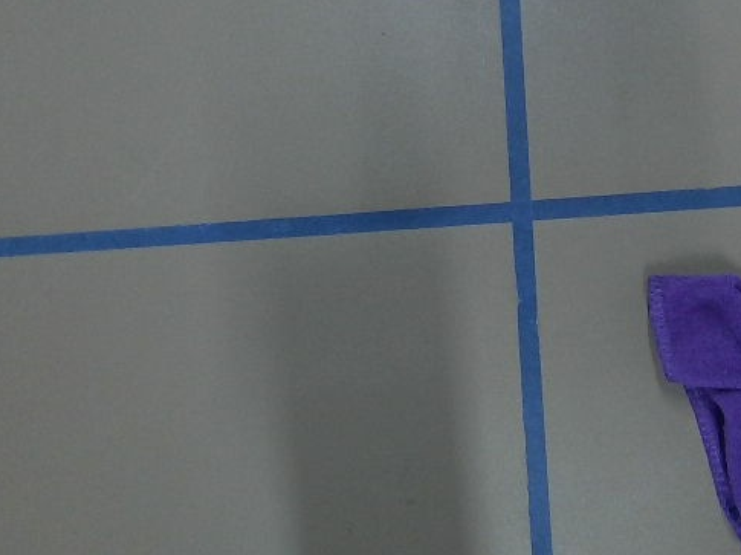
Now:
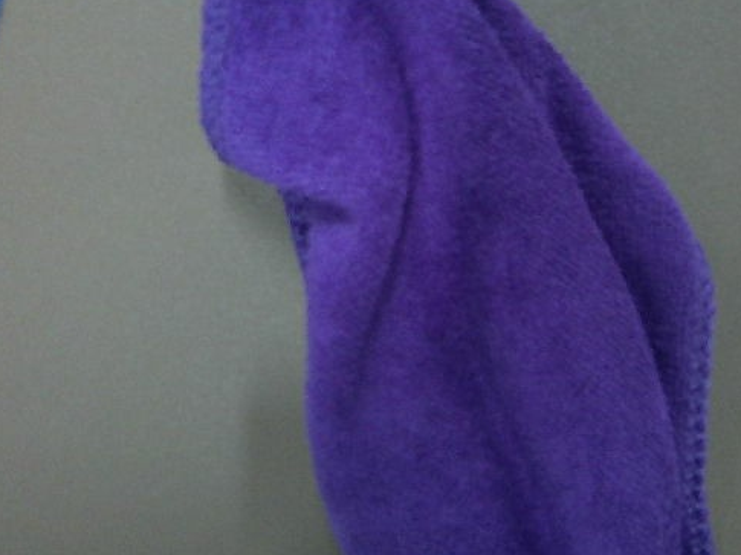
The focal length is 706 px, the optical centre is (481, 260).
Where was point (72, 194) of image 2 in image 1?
[591, 409]
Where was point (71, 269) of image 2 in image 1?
[598, 440]
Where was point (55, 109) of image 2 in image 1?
[575, 376]
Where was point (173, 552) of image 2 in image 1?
[671, 550]
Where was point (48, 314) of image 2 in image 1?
[593, 461]
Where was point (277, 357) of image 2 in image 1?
[692, 454]
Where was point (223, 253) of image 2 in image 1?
[658, 416]
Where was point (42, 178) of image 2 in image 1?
[576, 405]
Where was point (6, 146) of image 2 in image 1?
[559, 396]
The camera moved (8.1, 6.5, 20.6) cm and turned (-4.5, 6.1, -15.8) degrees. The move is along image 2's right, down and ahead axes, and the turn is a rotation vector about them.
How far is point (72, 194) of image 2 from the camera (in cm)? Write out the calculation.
Same point in image 1: (591, 409)
Lens distortion: small
With the camera's turn undone = (591, 409) rotated by (4.5, -6.1, 15.8) degrees = (479, 365)
Disparity in x = 479 - 72 = 407 px
Pixels from centre = 479 - 481 = -2 px
Depth = (focal length × move right - pixels from centre × move ahead) / disparity = (706 × 8.1 - (-2) × 20.6) / 407 = (5718.6 - (-41.2)) / 407 = 5759.8 / 407 = 14.2 cm
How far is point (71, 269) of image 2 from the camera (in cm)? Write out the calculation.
Same point in image 1: (598, 440)
Lens distortion: small
With the camera's turn undone = (598, 440) rotated by (4.5, -6.1, 15.8) degrees = (477, 395)
Disparity in x = 477 - 71 = 406 px
Pixels from centre = 477 - 481 = -4 px
Depth = (focal length × move right - pixels from centre × move ahead) / disparity = (706 × 8.1 - (-4) × 20.6) / 406 = (5718.6 - (-82.4)) / 406 = 5801 / 406 = 14.3 cm
